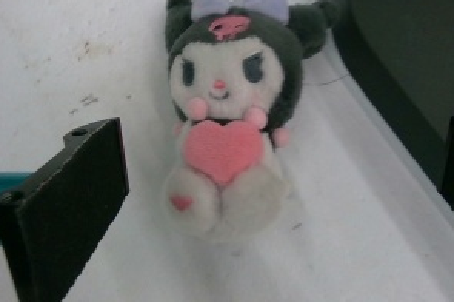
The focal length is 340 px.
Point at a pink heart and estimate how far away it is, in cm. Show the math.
Position in the image: (222, 148)
Edges: (183, 153), (262, 153)
Size in the image = 262 - 183 = 79 px
Actual size ~ 2.9 cm
Depth = focal length * actual size / size in the image = 340 * 2.9 / 79 = 12.5 cm
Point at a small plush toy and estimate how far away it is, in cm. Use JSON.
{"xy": [240, 42], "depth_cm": 13.7}
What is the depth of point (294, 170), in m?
0.177
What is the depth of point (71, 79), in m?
0.184
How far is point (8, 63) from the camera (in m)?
0.184
